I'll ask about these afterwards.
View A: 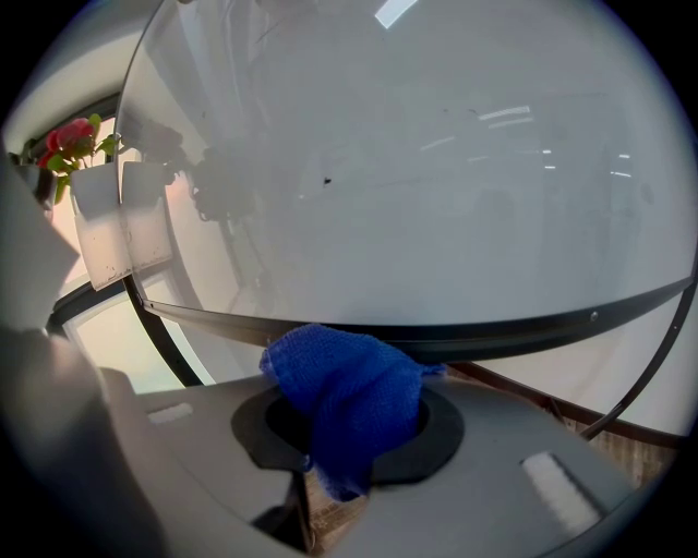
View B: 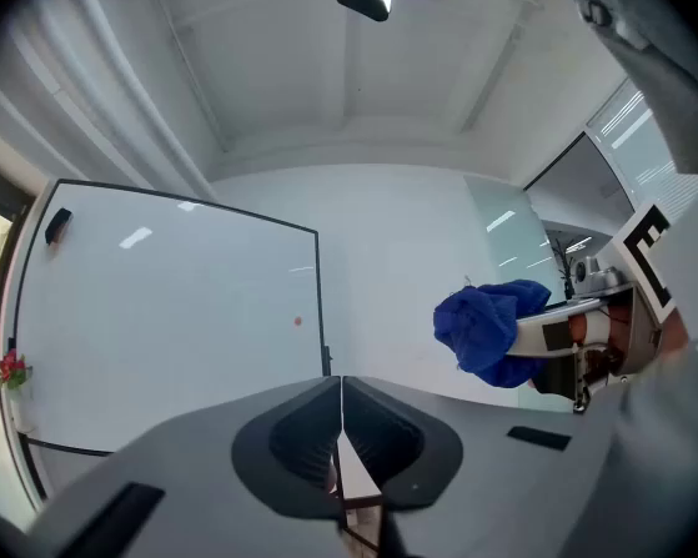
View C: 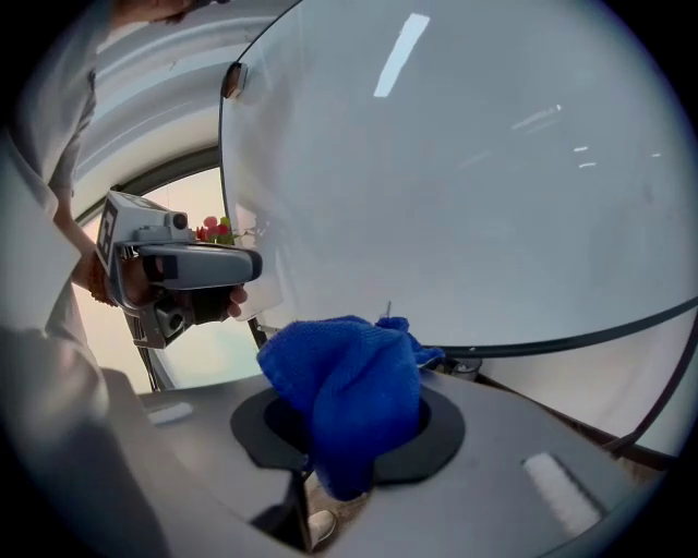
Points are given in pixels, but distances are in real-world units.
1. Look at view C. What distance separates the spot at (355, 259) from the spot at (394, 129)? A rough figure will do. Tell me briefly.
Straight line: 8 in.
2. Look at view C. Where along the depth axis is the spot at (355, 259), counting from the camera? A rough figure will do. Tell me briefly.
Looks like 10 in.
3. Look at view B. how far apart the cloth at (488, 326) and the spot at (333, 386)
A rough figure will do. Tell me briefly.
About 5 in apart.
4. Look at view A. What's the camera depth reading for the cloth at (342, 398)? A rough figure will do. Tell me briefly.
I'd estimate 3 in.
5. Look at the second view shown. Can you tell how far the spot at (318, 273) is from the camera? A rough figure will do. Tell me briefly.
36 in, roughly.
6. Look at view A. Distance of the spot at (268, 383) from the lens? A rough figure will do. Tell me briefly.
Somewhere near 3 in.
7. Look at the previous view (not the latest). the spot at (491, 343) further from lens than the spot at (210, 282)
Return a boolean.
false
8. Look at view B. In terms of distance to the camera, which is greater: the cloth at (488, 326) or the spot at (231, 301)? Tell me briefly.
I think the spot at (231, 301).
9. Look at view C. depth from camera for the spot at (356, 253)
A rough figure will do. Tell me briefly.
Approximately 10 in.
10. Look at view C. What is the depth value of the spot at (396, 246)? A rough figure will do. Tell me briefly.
I'd say 9 in.
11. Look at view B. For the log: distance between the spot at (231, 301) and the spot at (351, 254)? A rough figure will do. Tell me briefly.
Around 31 in.
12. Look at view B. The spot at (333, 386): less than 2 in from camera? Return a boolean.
false
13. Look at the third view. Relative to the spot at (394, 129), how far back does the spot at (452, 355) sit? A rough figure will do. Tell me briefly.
Roughly 2 in.
